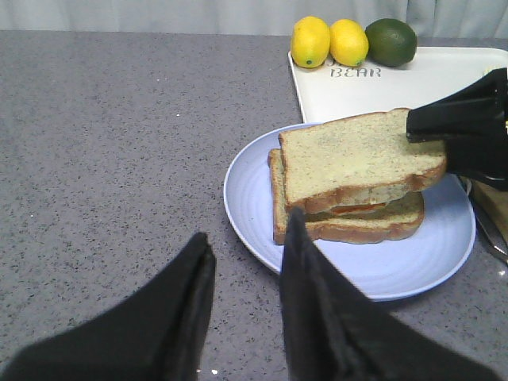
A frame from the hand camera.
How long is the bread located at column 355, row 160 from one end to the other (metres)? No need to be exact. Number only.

0.13

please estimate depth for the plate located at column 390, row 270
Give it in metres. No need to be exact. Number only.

0.33

